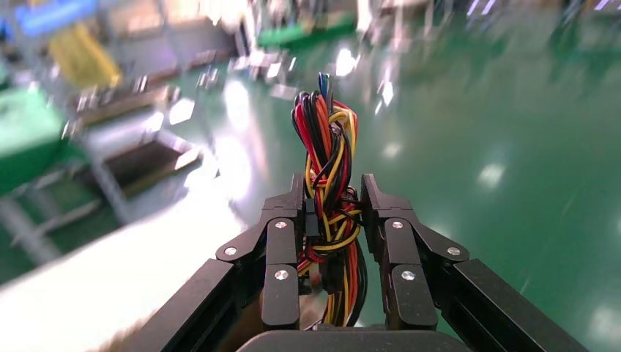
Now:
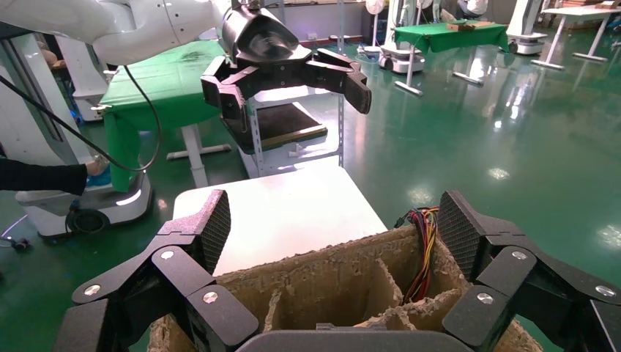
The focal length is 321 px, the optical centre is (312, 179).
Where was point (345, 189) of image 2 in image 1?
[216, 221]
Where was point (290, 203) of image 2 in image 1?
[150, 260]
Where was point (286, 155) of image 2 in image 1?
[159, 196]
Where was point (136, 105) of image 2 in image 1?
out of view
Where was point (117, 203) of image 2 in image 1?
out of view
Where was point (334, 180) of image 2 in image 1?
[203, 214]
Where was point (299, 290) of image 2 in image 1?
out of view
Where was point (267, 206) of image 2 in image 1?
[120, 273]
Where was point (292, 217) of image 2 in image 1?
[153, 277]
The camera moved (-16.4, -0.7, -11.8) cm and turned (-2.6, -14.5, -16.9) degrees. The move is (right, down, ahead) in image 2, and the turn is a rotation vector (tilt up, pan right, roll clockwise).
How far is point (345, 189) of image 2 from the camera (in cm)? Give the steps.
Match in image 1: (216, 221)
Lens distortion: small
With the camera's turn undone = (216, 221) rotated by (2.6, 14.5, 16.9) degrees = (294, 188)
Parallax in x = 294 − 345 = -51 px
Pixels from centre = 294 − 312 = -18 px
Depth = (focal length × move right − pixels from centre × move ahead) ÷ parallax = (321 × (-16.4) − (-18) × (-11.8)) ÷ (-51) = (-5264.4 − 212.4) ÷ (-51) = -5476.8 ÷ (-51) = 107.4 cm
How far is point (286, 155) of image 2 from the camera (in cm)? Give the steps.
Match in image 1: (159, 196)
Lens distortion: small
With the camera's turn undone = (159, 196) rotated by (2.6, 14.5, 16.9) degrees = (252, 150)
Parallax in x = 252 − 286 = -34 px
Pixels from centre = 252 − 312 = -60 px
Depth = (focal length × move right − pixels from centre × move ahead) ÷ parallax = (321 × (-16.4) − (-60) × (-11.8)) ÷ (-34) = (-5264.4 − 708) ÷ (-34) = -5972.4 ÷ (-34) = 175.7 cm
